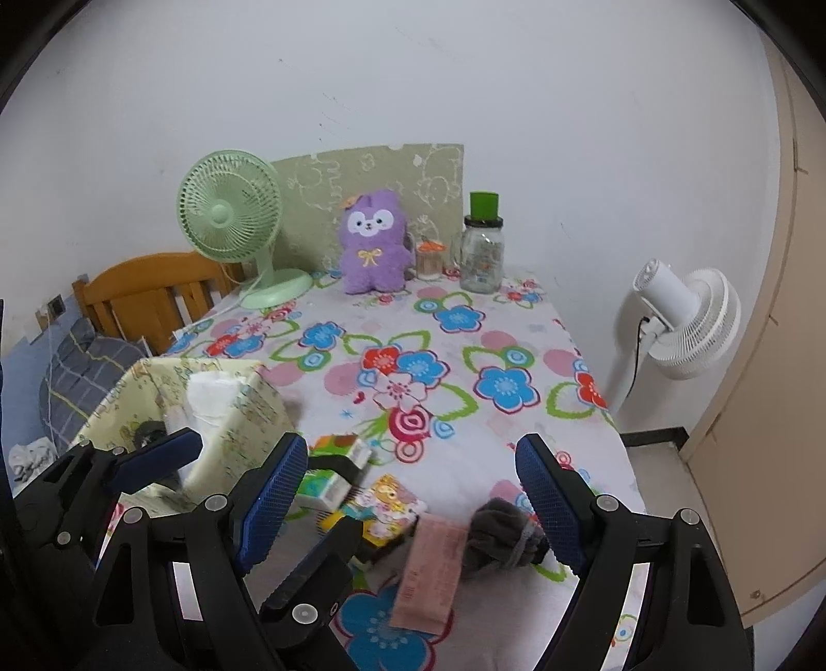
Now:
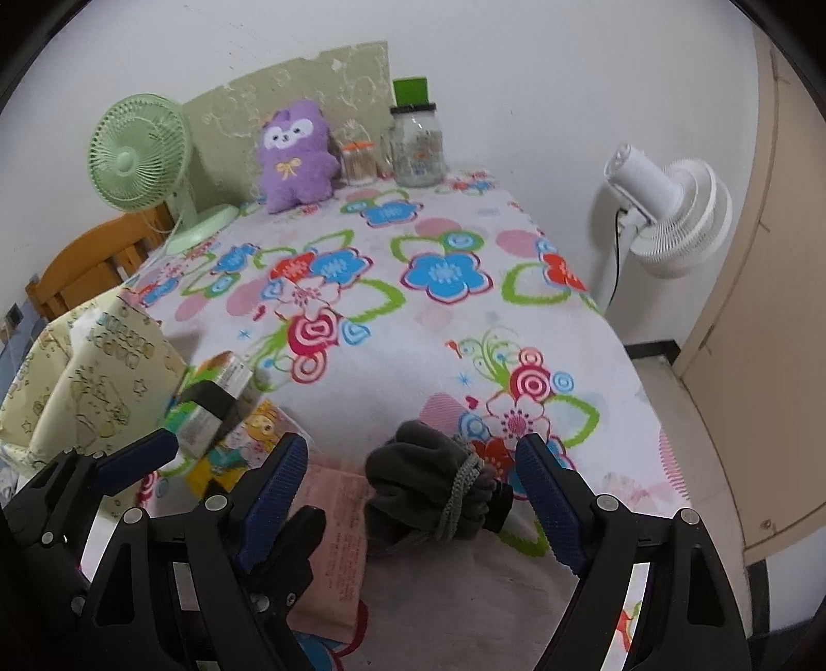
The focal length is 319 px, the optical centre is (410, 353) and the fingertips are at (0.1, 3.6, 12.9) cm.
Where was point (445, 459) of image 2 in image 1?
[516, 520]
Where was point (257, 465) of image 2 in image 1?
[386, 519]
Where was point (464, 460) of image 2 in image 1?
[527, 521]
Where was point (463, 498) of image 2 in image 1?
[525, 542]
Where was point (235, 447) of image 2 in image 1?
[367, 506]
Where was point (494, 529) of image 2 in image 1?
[537, 563]
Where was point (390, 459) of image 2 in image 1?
[486, 519]
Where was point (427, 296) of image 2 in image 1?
[493, 405]
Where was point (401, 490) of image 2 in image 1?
[491, 537]
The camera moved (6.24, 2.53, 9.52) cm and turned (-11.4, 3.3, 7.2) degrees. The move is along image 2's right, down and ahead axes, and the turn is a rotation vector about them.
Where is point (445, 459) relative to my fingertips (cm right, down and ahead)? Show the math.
Match in image 1: (516, 520)
Lens distortion: too large to triangulate
Estimated depth ≈ 12.3 cm
Right of the camera = (x - centre x) * depth / focal length = (445 - 410) * 12.3 / 319 = 1.3 cm
Down from the camera = (y - centre y) * depth / focal length = (459 - 353) * 12.3 / 319 = 4.1 cm
From the fingertips = (right, down, depth) - fingertips = (1.3, 4.1, 12.3) - (0.1, 3.6, 12.9) = (1.2, 0.5, -0.6) cm
If I closed now, would that point be between the fingertips? yes
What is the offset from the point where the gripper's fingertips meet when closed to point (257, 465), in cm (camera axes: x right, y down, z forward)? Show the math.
Match in image 1: (386, 519)
Lens distortion: too large to triangulate
Estimated depth ≈ 14.8 cm
Right of the camera ≈ -8.1 cm
Down from the camera ≈ 6.0 cm
From the fingertips = (right, down, depth) - fingertips = (-8.1, 6.0, 14.8) - (0.1, 3.6, 12.9) = (-8.2, 2.4, 1.9) cm
If I closed now, would that point be between the fingertips? no
